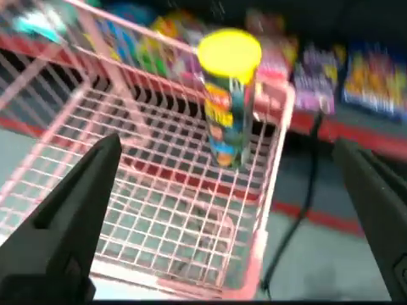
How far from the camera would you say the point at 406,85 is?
0.72 metres

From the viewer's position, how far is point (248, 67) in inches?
13.00

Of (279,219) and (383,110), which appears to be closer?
(383,110)

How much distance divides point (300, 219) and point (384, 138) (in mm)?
447

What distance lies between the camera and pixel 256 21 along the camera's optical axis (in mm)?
800

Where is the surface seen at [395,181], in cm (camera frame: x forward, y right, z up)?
(9.6, 6.8, -1.0)

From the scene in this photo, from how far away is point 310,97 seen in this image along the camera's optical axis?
70.4 centimetres

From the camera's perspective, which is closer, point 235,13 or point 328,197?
point 235,13

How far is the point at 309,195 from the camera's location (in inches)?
40.55

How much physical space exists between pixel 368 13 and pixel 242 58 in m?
0.58

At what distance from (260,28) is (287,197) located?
0.60m

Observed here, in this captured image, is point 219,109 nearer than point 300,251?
Yes

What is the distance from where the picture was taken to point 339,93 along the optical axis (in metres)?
0.71

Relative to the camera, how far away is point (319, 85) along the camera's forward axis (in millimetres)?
726

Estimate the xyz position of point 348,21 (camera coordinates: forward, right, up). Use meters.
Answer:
(0.730, 0.387, 0.348)

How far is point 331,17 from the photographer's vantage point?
0.73 meters

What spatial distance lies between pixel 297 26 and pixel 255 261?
70.6 centimetres
